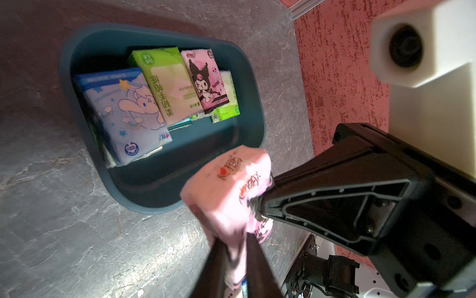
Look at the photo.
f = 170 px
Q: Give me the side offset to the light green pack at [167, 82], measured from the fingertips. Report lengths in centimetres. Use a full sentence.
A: Taken left-right from the claw, the light green pack at [167, 82] is located 7.3 cm to the left.
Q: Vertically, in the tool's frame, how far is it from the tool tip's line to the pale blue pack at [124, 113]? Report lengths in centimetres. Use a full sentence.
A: Measured in the wrist cam image, the pale blue pack at [124, 113]'s vertical distance from the end effector's aim line is 4.7 cm up.
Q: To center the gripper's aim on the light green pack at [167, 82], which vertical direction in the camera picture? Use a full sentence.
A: Aiming the end effector at the light green pack at [167, 82] requires, in the camera image, a move up.
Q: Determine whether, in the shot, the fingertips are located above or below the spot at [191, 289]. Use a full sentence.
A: In the shot, the fingertips are above the spot at [191, 289].
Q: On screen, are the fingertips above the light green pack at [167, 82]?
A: No.
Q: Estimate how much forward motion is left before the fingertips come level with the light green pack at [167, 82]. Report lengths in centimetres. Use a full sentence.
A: The along-axis distance from the fingertips to the light green pack at [167, 82] works out to 12.6 cm.
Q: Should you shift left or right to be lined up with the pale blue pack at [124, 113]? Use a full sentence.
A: To reach the pale blue pack at [124, 113], the hand has to go left.
